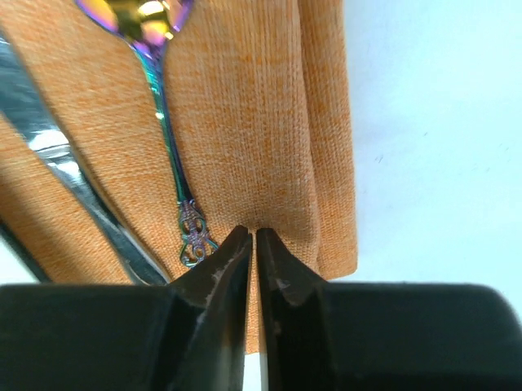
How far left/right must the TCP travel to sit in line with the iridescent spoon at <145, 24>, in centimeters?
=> Left by 3.3 centimeters.
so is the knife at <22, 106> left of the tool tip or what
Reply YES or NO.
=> YES.
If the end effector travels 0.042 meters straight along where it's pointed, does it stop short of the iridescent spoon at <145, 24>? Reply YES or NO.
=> NO.
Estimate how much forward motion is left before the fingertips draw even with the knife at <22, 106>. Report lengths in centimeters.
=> 0.8 centimeters.
